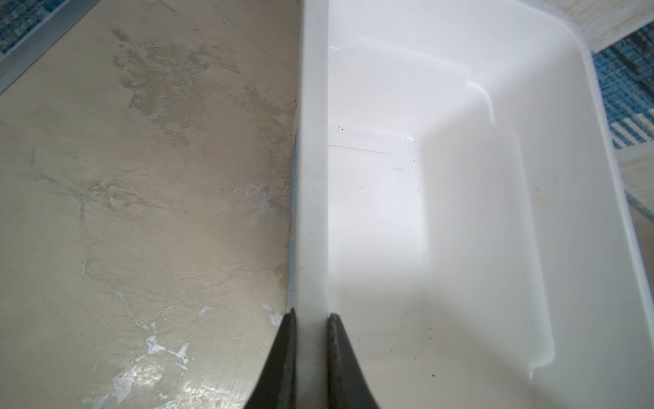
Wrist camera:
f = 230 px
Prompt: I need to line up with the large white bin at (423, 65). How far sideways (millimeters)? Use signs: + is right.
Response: +101

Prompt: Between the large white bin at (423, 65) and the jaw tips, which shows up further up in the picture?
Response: the large white bin at (423, 65)

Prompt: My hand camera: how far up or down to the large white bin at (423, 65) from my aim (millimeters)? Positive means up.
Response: +94

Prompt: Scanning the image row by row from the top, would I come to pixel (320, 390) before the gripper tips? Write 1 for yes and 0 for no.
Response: 0

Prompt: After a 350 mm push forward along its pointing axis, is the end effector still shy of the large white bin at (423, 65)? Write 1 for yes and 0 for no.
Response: 0

